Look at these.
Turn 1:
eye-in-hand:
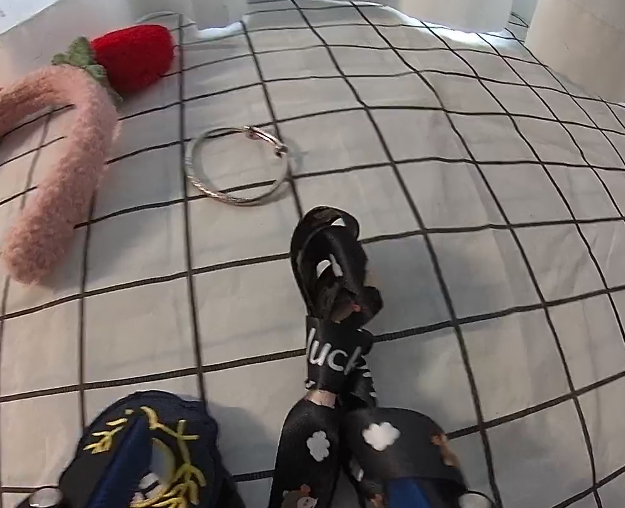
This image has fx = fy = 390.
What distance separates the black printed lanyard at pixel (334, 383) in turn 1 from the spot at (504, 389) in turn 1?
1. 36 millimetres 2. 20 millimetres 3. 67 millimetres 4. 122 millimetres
3
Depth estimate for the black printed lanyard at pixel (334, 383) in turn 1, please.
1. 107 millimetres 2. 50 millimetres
1
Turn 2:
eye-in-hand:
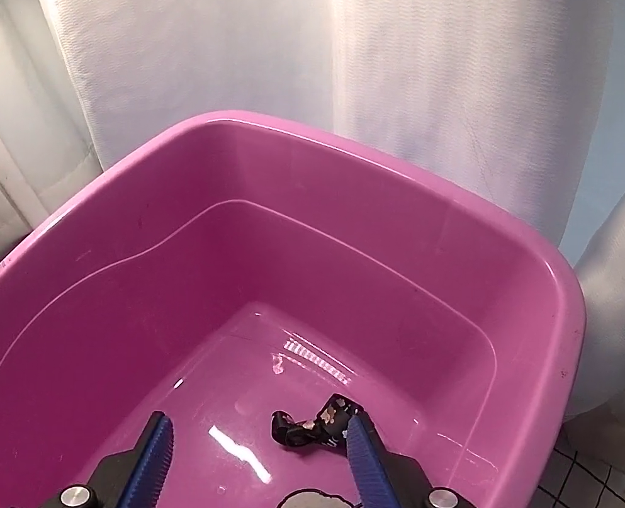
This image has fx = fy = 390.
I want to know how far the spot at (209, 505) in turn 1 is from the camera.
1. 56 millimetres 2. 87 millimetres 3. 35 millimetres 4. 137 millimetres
2
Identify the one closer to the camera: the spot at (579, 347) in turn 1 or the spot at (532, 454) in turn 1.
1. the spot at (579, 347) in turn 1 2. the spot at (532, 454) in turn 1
2
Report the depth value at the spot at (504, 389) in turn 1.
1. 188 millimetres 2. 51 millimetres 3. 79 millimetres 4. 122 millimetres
4
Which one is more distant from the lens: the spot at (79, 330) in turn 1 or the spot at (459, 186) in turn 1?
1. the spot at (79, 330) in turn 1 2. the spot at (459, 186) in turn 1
2
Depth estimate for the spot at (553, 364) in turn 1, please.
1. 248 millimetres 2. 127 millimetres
2
